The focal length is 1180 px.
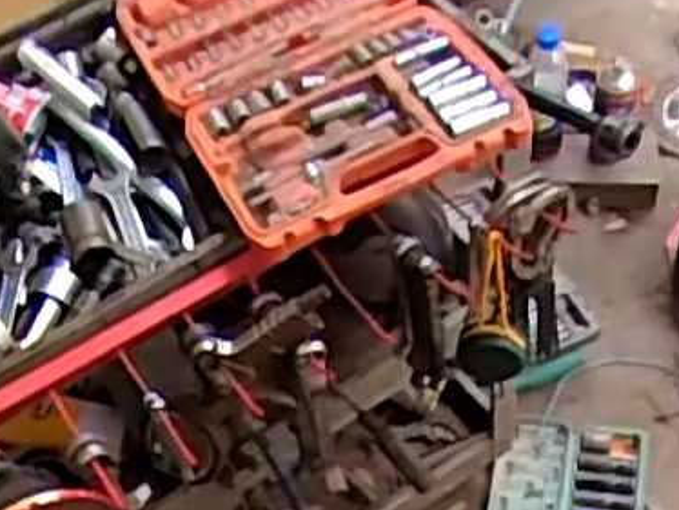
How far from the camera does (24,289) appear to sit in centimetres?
96.7

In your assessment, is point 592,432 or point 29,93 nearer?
point 29,93

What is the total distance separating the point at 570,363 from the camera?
162.5 centimetres

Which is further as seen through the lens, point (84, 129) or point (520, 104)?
point (84, 129)

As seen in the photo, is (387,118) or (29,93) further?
(29,93)

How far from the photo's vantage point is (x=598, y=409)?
163.4 cm

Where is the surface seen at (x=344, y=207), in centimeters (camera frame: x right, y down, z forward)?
(0.4, -3.5, 90.3)

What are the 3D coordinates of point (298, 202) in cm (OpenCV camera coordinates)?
(-3.1, -4.0, 90.8)

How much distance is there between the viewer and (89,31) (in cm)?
108.1

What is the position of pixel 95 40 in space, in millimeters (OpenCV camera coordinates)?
(-220, -192, 1086)

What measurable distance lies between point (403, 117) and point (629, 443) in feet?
2.765

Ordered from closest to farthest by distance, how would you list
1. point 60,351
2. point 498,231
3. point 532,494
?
point 60,351 < point 498,231 < point 532,494

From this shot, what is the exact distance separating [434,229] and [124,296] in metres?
0.306

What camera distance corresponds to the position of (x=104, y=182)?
1.023m

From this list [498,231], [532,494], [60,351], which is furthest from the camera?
[532,494]

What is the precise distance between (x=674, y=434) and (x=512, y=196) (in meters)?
0.742

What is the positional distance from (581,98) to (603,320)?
0.390m

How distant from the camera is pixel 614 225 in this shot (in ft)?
5.834

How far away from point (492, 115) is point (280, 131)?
170mm

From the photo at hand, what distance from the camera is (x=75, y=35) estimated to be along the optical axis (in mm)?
1085

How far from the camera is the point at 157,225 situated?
39.61 inches

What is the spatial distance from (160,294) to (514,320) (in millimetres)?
361

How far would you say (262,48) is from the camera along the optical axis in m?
1.046
